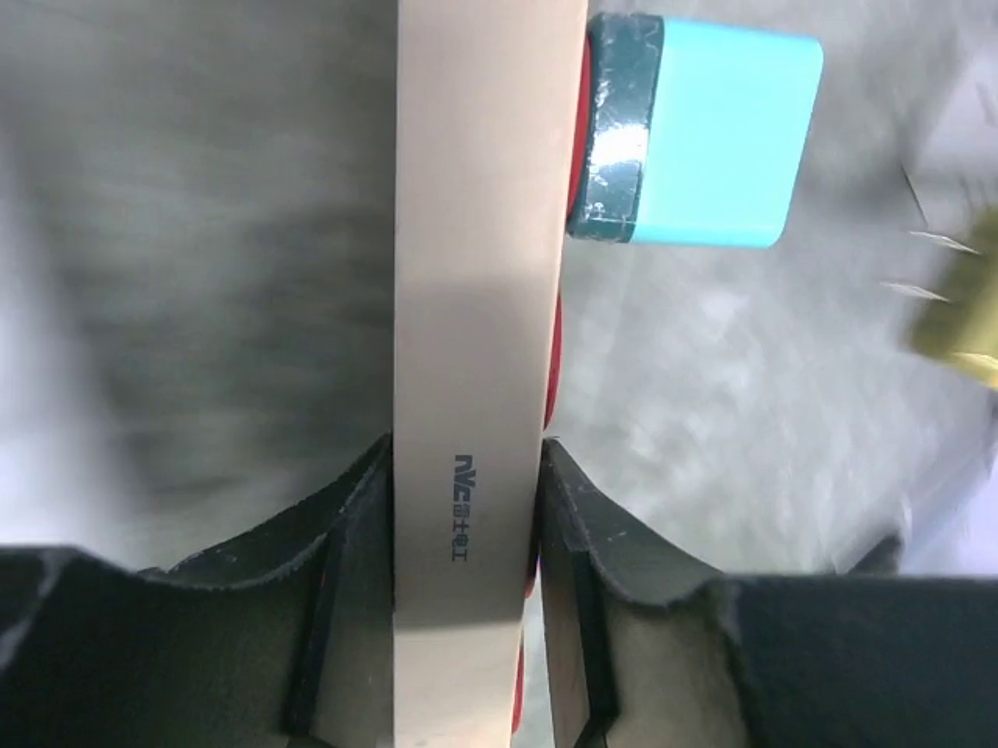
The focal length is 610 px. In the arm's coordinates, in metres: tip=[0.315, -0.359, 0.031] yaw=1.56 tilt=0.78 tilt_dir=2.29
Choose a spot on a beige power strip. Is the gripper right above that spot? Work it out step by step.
Beige power strip: at (487, 69)
Where the gripper would land: (428, 418)
Gap right in the image ≈ -0.014 m (as if seen from straight overhead; perspective puts the point's pixel right of the landing spot)
Gap up in the image ≈ 0.081 m
Image right, in the arm's axes = (cos(yaw), sin(yaw)) = (cos(1.56), sin(1.56)) = (0.011, 1.000)
Image up, in the arm's axes = (-sin(yaw), cos(yaw)) = (-1.000, 0.011)
Move = gap right * image right + gap up * image up = -0.014 * (0.011, 1.000) + 0.081 * (-1.000, 0.011) = (-0.081, -0.013) m
Goal = tip + move = (0.315, -0.359) + (-0.081, -0.013) = (0.234, -0.372) m
Distance to move = sqrt((-0.081)^2 + (-0.013)^2) = 0.082 m
Lined up (within 0.02 m)? 0.082 >= 0.02, so no
